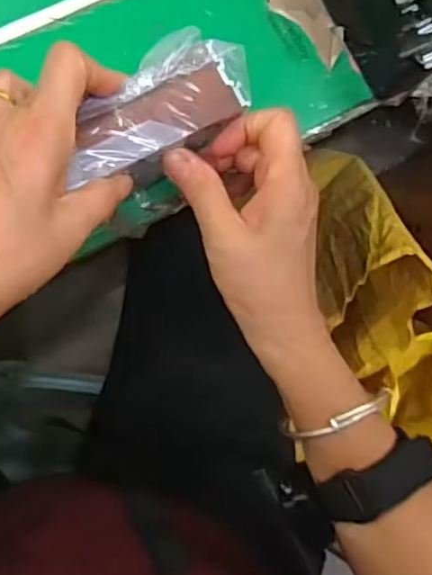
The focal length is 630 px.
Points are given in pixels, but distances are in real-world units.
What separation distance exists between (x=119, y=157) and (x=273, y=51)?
0.165 m

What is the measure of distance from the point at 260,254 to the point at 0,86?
165mm

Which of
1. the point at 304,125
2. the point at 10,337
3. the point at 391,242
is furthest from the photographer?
the point at 10,337

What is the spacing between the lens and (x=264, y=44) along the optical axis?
0.433 meters

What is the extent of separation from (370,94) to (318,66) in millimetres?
44

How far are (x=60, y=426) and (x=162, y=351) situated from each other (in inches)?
5.01

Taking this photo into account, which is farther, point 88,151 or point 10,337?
point 10,337

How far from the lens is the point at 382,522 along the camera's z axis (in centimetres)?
35.0

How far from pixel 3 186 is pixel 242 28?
0.769 ft

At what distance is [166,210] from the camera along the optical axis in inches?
16.72

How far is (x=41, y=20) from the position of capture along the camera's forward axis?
403 mm

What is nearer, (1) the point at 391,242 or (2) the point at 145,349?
(2) the point at 145,349

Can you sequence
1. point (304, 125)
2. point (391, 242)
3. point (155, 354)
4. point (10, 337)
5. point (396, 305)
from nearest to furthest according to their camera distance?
point (304, 125), point (155, 354), point (391, 242), point (396, 305), point (10, 337)

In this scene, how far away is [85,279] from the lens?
94.9 centimetres

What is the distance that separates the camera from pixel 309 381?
34.9 centimetres

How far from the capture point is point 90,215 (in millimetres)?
309

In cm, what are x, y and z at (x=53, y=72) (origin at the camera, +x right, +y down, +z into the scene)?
(-7.7, -10.3, 28.7)

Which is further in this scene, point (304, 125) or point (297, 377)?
point (304, 125)

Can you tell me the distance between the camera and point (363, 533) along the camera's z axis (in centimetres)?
35.3

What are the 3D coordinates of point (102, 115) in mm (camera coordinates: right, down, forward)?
(-63, -95, 336)

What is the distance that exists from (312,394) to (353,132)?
0.797m

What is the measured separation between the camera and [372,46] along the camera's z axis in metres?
0.447

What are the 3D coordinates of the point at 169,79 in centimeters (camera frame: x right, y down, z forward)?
(-2.6, -11.5, 33.9)
